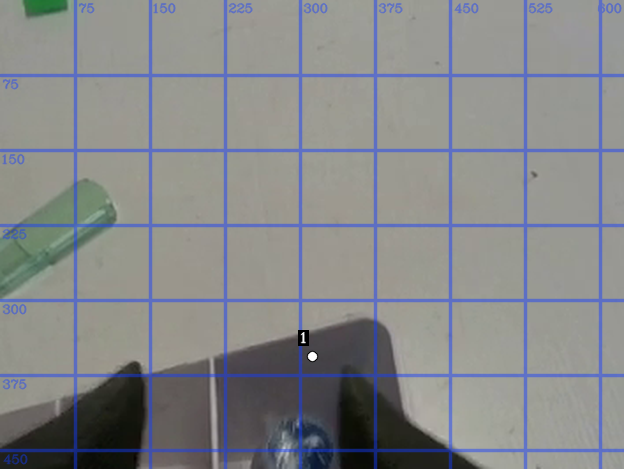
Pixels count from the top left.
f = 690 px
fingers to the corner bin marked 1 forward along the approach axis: 24 mm
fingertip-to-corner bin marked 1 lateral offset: 18 mm right
